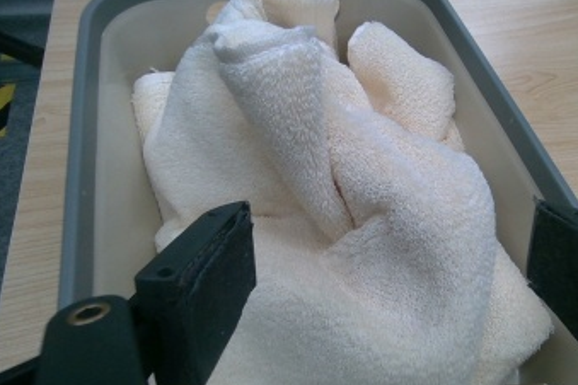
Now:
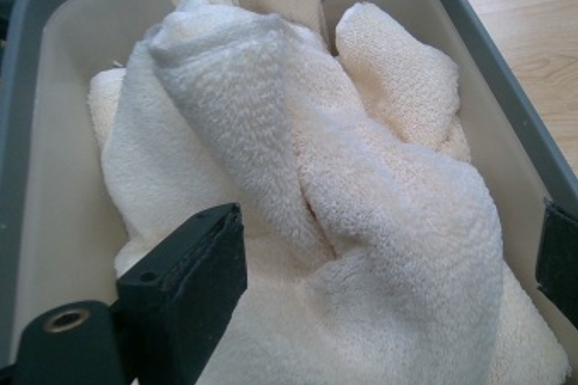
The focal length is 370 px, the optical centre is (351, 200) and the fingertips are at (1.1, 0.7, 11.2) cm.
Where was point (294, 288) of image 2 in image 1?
[318, 257]
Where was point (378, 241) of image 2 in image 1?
[396, 206]
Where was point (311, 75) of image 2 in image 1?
[330, 80]
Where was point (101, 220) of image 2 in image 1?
[142, 202]
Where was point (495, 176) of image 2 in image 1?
[487, 169]
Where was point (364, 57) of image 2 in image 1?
[373, 67]
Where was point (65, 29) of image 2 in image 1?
[118, 37]
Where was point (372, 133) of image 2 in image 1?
[386, 126]
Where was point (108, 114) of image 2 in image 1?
[150, 111]
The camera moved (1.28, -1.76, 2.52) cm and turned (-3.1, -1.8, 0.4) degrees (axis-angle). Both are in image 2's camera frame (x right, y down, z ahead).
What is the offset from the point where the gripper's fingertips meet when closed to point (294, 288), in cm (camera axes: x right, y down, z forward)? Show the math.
Same point in image 1: (318, 257)
Lens distortion: small
Without the rotation = (318, 257) rotated by (3.1, 1.8, -0.4) degrees = (330, 237)
Shift in y = 237 - 288 = -51 px
Pixels from centre = 237 - 200 = 37 px
Depth = (focal length * move down - pixels from centre * move ahead) / shift = (370 * (-1.76) - 37 * 2.52) / (-51) = (-651.2 - 93.24) / (-51) = -744.44 / (-51) = 14.6 cm
Right of the camera = (x - centre x) * depth / focal length = (294 - 351) * 14.6 / 370 = -2.2 cm
Down from the camera = (y - centre y) * depth / focal length = (288 - 200) * 14.6 / 370 = 3.5 cm
From the fingertips = (right, down, depth) - fingertips = (-2.2, 3.5, 14.6) - (1.1, 0.7, 11.2) = (-3.3, 2.8, 3.4) cm
If I closed now, would that point be between the fingertips? no
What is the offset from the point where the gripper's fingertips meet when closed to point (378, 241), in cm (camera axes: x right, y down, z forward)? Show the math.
Same point in image 1: (396, 206)
Lens distortion: small
Without the rotation = (396, 206) rotated by (3.1, 1.8, -0.4) degrees = (408, 186)
Shift in y = 186 - 241 = -55 px
Pixels from centre = 186 - 200 = -14 px
Depth = (focal length * move down - pixels from centre * move ahead) / shift = (370 * (-1.76) - (-14) * 2.52) / (-55) = (-651.2 - (-35.28)) / (-55) = -615.92 / (-55) = 11.2 cm
Right of the camera = (x - centre x) * depth / focal length = (378 - 351) * 11.2 / 370 = 0.8 cm
Down from the camera = (y - centre y) * depth / focal length = (241 - 200) * 11.2 / 370 = 1.2 cm
From the fingertips = (right, down, depth) - fingertips = (0.8, 1.2, 11.2) - (1.1, 0.7, 11.2) = (-0.3, 0.5, 0.0) cm
If I closed now, would that point be between the fingertips? yes
